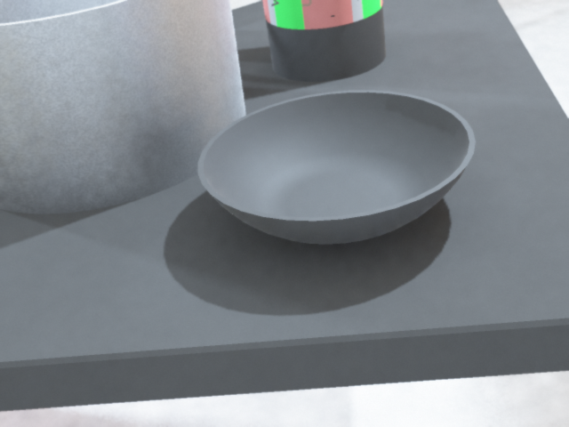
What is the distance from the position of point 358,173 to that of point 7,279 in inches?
7.83

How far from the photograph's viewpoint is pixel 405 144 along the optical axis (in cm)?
47.2

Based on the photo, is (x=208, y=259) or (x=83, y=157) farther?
(x=83, y=157)

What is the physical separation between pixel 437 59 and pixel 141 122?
0.25 metres

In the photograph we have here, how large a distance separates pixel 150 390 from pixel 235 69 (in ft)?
0.76

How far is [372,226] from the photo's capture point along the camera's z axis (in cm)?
38.3

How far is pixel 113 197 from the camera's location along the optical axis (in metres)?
0.48

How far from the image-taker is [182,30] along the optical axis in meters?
0.47

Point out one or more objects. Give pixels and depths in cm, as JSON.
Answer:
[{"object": "bowl", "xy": [337, 164], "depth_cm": 48.4}]

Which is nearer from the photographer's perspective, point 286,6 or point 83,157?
point 83,157

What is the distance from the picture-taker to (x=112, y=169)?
476 millimetres

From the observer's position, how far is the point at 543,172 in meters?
0.46

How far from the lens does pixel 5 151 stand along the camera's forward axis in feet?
1.54

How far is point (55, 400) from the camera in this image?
38.5 centimetres

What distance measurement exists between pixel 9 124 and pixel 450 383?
946 millimetres

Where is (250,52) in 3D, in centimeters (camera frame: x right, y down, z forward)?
(-2.8, -13.0, 67.7)

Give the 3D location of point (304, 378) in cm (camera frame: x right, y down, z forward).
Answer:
(0.9, 7.4, 37.2)
